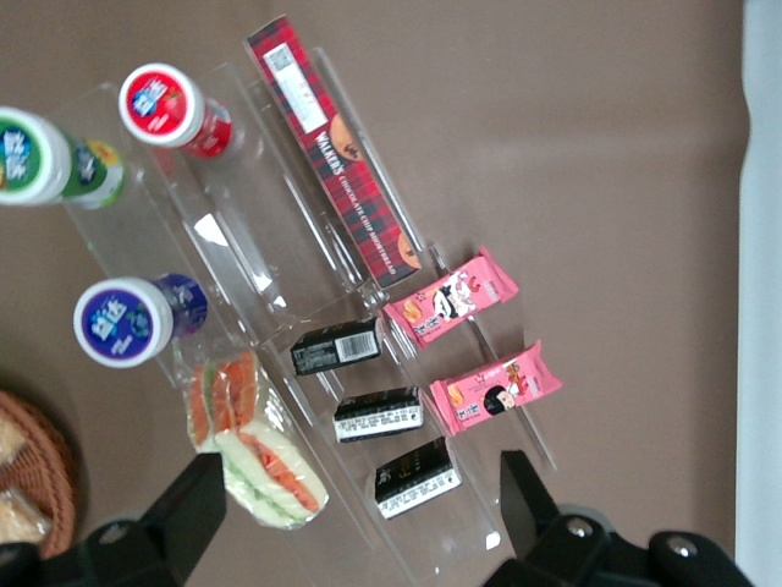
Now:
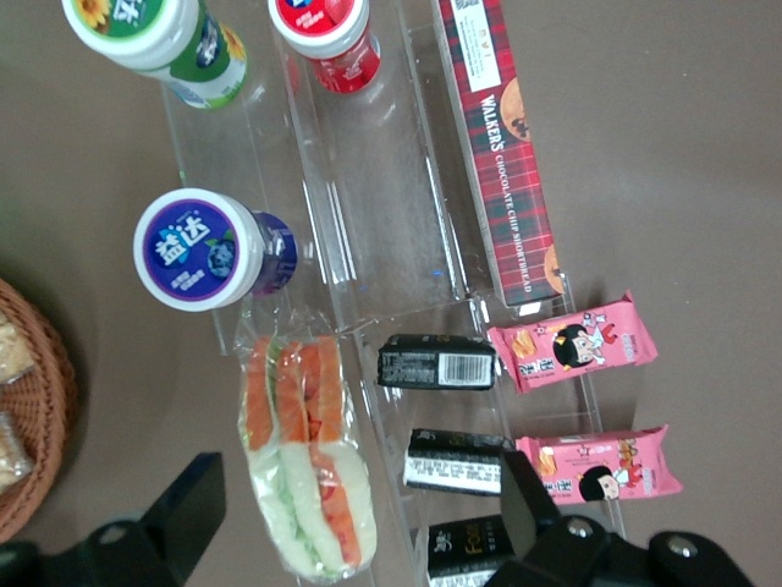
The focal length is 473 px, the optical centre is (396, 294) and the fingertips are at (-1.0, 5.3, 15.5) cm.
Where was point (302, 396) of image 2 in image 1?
[228, 400]
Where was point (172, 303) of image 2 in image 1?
[116, 364]
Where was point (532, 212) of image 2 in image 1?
[378, 213]
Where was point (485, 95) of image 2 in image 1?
[318, 133]
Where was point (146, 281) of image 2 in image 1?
[91, 354]
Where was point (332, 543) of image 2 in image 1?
[288, 496]
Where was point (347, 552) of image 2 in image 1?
[304, 500]
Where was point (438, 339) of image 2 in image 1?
[333, 329]
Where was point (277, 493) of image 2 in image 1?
[227, 469]
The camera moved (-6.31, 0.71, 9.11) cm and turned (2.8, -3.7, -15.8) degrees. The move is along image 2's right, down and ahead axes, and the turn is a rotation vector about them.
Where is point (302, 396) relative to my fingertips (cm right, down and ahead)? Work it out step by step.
Match in image 1: (228, 400)
Lens distortion: small
Without the rotation = (228, 400) rotated by (-2.8, 3.7, 15.8) degrees = (235, 376)
Parallax in x = 235 - 302 = -67 px
Pixels from centre = 235 - 396 = -161 px
Depth = (focal length * move right - pixels from centre * move ahead) / parallax = (473 * (-6.31) - (-161) * 9.11) / (-67) = (-2984.63 - (-1466.71)) / (-67) = -1517.92 / (-67) = 22.7 cm
Right of the camera = (x - centre x) * depth / focal length = (302 - 396) * 22.7 / 473 = -4.5 cm
Down from the camera = (y - centre y) * depth / focal length = (396 - 294) * 22.7 / 473 = 4.9 cm
From the fingertips = (right, down, depth) - fingertips = (-4.5, 4.9, 22.7) - (-1.0, 5.3, 15.5) = (-3.5, -0.4, 7.2) cm
Would the fingertips close on that exact spot? no
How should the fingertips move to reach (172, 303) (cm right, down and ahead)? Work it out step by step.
Match in image 1: (116, 364)
Lens distortion: small, but the point shifts too little to triangulate reliably
Depth ≈ 20.8 cm
Right of the camera = (x - centre x) * depth / focal length = (172 - 396) * 20.8 / 473 = -9.9 cm
Down from the camera = (y - centre y) * depth / focal length = (303 - 294) * 20.8 / 473 = 0.4 cm
From the fingertips = (right, down, depth) - fingertips = (-9.9, 0.4, 20.8) - (-1.0, 5.3, 15.5) = (-8.9, -4.9, 5.3) cm
Would the fingertips close on that exact spot? no
